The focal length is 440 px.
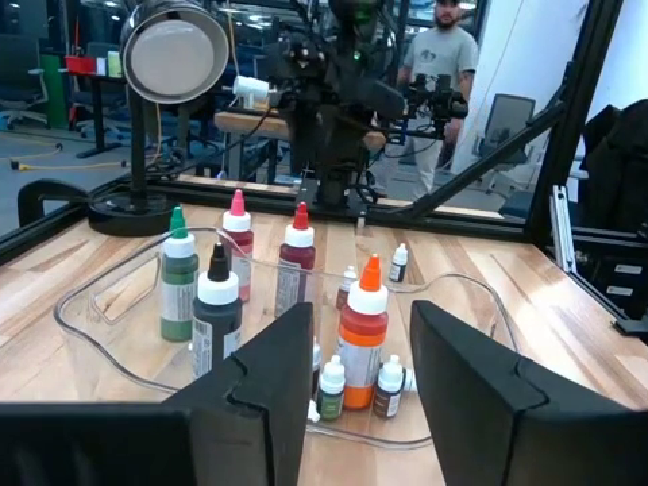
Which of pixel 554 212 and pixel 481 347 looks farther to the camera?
pixel 554 212

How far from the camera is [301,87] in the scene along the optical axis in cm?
48.3

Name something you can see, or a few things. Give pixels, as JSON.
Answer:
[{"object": "person", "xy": [444, 47]}]

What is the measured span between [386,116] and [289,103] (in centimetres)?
11.5

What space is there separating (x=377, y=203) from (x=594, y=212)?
6.019ft

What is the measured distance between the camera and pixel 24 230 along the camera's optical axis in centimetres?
54.8

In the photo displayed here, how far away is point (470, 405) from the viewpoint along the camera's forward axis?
72 mm

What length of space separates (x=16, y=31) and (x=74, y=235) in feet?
14.92

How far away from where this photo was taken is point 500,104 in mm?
4381

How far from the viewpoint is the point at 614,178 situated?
207.7 cm

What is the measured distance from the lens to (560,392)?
6.2 centimetres

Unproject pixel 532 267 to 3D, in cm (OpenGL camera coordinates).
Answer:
(32.9, -3.9, -68.5)

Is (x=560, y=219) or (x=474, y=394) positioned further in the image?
(x=560, y=219)

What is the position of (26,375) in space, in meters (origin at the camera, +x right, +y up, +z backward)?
(-0.229, -0.102, -0.332)

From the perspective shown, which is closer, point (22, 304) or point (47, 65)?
point (22, 304)

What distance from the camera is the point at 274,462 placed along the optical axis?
0.06 metres

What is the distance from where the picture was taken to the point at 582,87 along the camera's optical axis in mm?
685

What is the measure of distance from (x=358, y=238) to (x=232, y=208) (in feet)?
1.01
